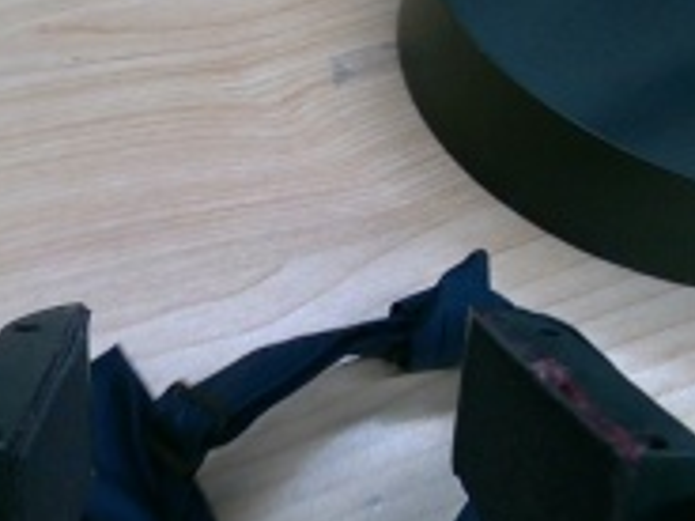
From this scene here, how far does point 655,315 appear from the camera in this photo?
0.192m

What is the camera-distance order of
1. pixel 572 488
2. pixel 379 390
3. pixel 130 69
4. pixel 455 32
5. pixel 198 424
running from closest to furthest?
pixel 572 488 < pixel 198 424 < pixel 379 390 < pixel 455 32 < pixel 130 69

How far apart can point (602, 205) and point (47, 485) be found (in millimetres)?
143

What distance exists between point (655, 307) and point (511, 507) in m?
0.112

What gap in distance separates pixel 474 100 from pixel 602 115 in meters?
0.043

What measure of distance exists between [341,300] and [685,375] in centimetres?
7.3

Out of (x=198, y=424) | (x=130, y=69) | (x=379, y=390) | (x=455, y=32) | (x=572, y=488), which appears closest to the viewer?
(x=572, y=488)

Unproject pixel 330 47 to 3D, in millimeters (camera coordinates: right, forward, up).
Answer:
(-6, 229, 57)

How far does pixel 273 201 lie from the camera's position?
0.195 meters

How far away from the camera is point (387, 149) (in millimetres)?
210

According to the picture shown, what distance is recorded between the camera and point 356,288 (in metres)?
0.184

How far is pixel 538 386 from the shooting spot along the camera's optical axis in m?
0.090

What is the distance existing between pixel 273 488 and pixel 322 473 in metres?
0.010

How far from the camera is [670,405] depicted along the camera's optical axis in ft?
0.589

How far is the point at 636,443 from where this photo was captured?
0.253 ft

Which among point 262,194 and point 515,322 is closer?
point 515,322

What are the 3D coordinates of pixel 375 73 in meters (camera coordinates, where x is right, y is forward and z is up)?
(0.006, 0.225, 0.049)

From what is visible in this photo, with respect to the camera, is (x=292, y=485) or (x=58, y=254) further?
(x=58, y=254)

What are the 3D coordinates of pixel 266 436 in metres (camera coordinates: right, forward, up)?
(-0.016, 0.161, -0.035)

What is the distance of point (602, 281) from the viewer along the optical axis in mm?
196

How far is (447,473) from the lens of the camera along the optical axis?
163 mm

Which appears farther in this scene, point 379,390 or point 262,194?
point 262,194
